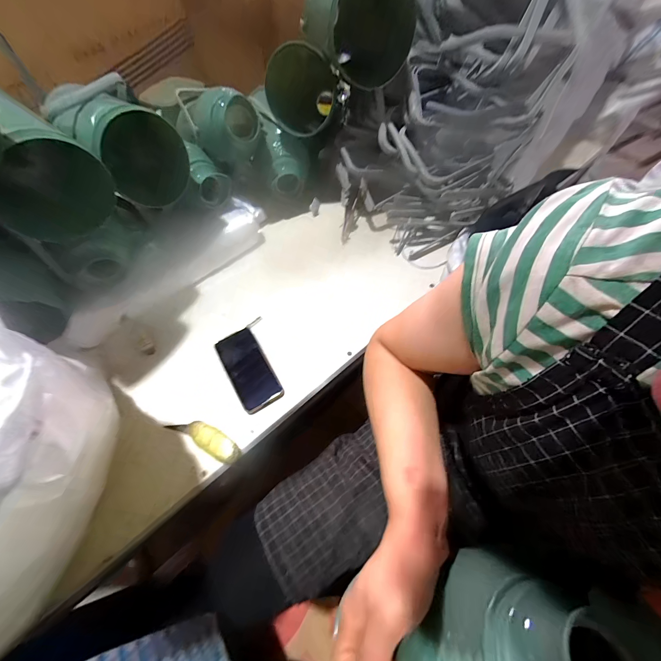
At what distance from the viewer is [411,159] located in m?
0.608

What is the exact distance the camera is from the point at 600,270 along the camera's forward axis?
160 millimetres

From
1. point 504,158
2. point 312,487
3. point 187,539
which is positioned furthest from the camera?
point 187,539

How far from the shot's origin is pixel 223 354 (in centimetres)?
57.2

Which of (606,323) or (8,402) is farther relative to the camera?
(8,402)

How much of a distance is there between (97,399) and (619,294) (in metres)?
0.587

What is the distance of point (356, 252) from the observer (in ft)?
2.360

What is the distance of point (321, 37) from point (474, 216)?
531 millimetres

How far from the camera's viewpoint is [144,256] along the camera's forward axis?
610 millimetres

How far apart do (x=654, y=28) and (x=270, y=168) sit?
1142mm

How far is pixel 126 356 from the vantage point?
0.606 m

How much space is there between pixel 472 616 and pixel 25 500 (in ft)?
1.239

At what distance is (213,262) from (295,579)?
617mm

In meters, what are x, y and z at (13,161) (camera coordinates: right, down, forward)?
(-0.540, -0.288, 0.505)

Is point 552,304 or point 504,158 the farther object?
point 504,158

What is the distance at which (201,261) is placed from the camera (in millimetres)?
680

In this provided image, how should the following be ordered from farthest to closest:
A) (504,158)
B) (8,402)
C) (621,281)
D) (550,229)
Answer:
1. (504,158)
2. (8,402)
3. (550,229)
4. (621,281)

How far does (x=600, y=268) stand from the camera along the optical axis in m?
0.160

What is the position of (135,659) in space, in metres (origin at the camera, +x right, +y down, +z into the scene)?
(-0.256, 0.432, 0.389)

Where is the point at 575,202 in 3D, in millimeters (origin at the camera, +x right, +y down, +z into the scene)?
(150, -79, 182)

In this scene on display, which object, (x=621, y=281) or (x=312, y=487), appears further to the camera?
(x=312, y=487)

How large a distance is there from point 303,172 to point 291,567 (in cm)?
77.4

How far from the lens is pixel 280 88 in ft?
2.586
